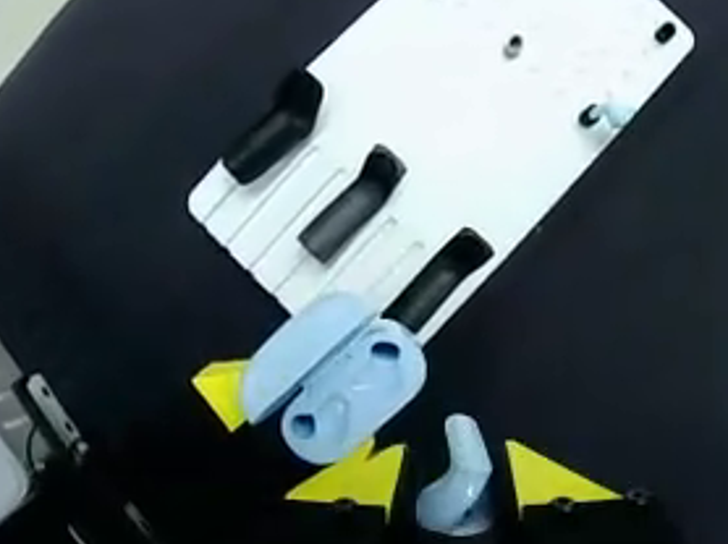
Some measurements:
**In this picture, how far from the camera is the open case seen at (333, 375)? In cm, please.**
~15.7 centimetres

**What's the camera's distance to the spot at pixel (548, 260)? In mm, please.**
~299 millimetres

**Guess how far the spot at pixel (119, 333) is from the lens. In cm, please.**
~32.7 centimetres

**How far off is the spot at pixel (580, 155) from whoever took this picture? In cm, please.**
~29.4 centimetres

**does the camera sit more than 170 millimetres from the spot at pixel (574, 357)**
Yes

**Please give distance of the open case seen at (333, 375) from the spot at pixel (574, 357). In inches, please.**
~7.5 inches

